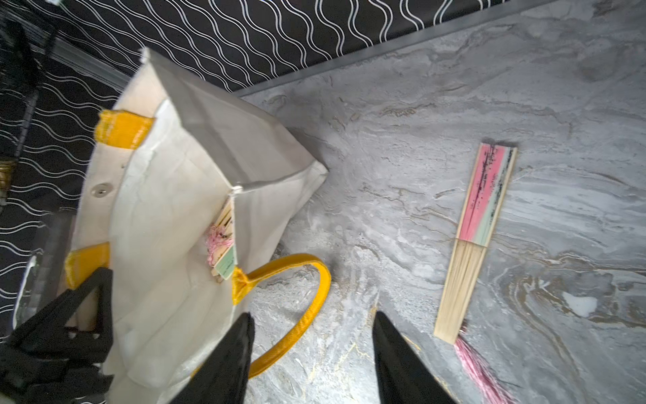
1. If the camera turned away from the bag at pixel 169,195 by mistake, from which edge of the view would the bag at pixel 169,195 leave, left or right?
left
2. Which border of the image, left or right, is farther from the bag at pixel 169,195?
right
